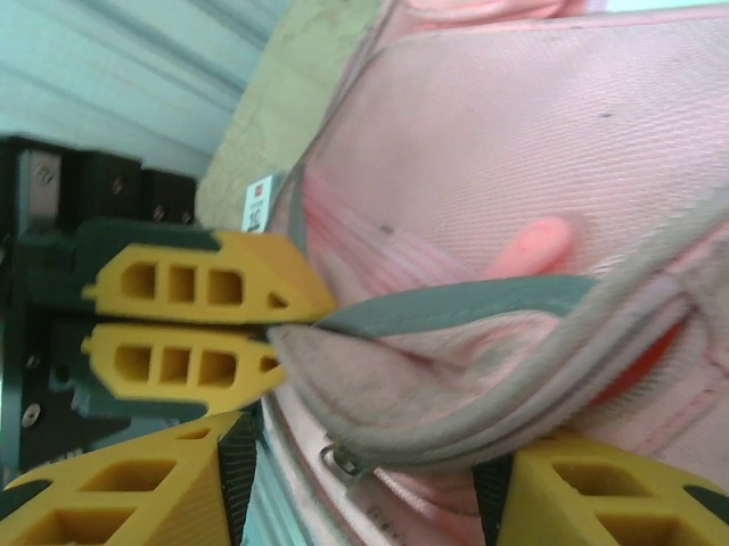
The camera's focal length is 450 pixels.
Question: When you look at this photo, can you tell me which of the two, point x=212, y=25 or point x=63, y=378, is positioned farther away from the camera that took it?
Answer: point x=212, y=25

Question: When you look at this photo, can you tell me which of the two, point x=76, y=441 or point x=175, y=470, is positioned farther away from the camera that took it?
Answer: point x=76, y=441

Question: When you look at this photo, can you tell me which of the two, point x=172, y=133 or point x=498, y=489, is positioned farther away from the camera that took it?
Answer: point x=172, y=133

Question: What distance separates point x=242, y=198 from point x=63, y=378? In millimeters, please. Roughly is fine. Leave out the unit.
Answer: 407

Question: How distant is point x=498, y=489 from point x=76, y=441? In millimeters, please. Roughly is fine. Leave out the unit.
Answer: 119

Question: Point x=242, y=198 — depth? In millimeters, please. Roughly is fine. Leave out the unit.
Answer: 511

